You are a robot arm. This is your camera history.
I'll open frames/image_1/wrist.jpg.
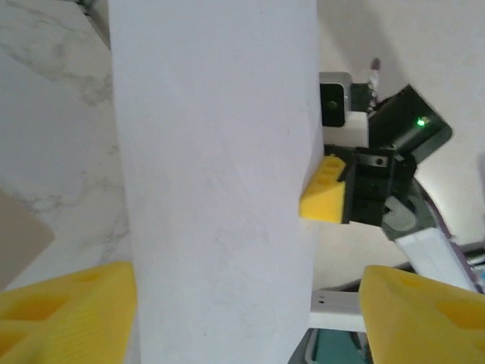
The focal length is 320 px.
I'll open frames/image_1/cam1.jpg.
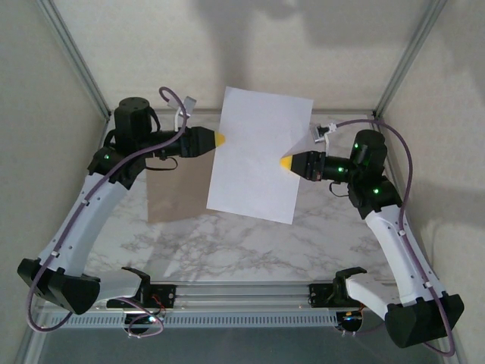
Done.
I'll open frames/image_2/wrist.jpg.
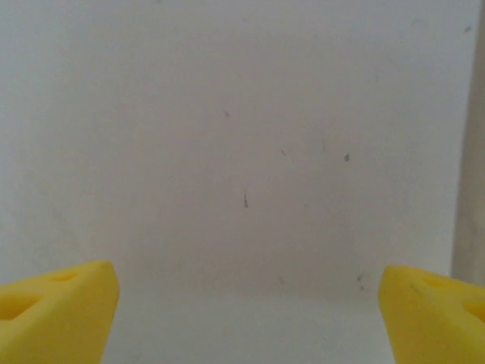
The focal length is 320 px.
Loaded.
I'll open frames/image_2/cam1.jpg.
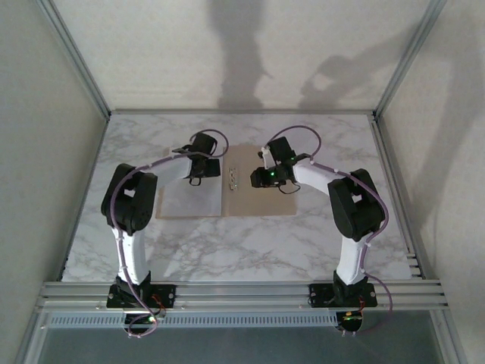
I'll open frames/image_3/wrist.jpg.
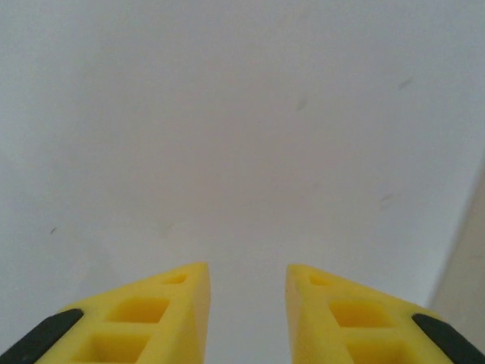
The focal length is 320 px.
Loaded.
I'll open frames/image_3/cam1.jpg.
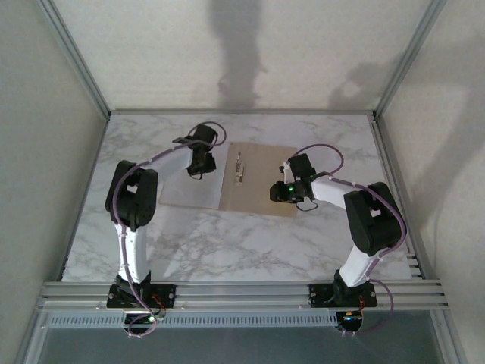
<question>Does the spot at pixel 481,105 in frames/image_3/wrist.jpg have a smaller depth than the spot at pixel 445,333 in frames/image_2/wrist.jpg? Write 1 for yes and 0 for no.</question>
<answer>0</answer>
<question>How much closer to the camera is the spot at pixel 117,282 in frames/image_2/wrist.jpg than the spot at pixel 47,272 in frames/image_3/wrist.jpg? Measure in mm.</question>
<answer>20 millimeters</answer>
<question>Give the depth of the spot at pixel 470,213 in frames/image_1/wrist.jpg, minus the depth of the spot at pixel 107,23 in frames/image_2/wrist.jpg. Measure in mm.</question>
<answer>596 millimeters</answer>
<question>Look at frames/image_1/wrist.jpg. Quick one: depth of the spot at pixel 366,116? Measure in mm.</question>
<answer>273 millimeters</answer>
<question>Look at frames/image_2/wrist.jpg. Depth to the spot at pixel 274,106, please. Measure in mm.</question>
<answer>108 millimeters</answer>
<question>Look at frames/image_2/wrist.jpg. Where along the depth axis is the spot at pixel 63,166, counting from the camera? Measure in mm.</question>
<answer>108 millimeters</answer>
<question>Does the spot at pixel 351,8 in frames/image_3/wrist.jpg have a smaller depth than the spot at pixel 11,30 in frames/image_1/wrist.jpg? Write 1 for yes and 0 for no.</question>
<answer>1</answer>
